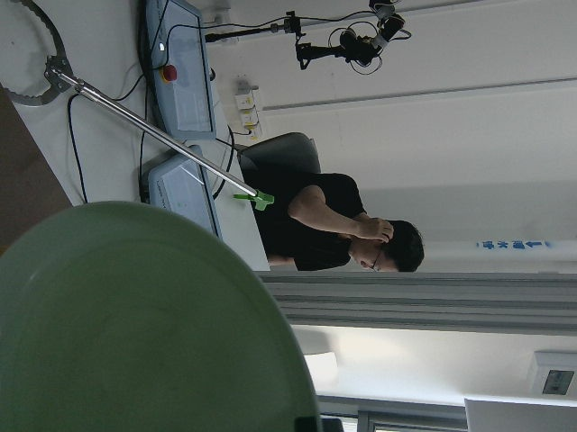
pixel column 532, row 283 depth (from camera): 15.7 in
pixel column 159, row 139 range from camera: 30.1 in
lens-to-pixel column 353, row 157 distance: 99.3 in
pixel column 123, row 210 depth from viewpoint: 7.8 in
